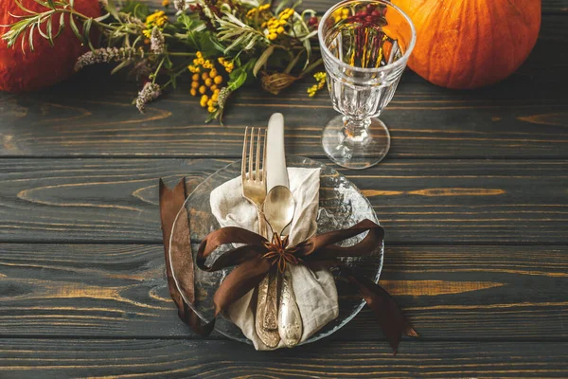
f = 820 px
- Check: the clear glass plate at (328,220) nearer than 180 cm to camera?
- yes
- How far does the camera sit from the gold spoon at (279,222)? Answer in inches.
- approx. 28.7 in
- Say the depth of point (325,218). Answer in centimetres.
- approx. 76.5 cm
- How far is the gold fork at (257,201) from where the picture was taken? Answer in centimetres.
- approx. 74.9 cm
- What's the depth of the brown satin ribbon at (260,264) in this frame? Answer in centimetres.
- approx. 71.0 cm
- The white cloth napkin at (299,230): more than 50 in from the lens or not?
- no
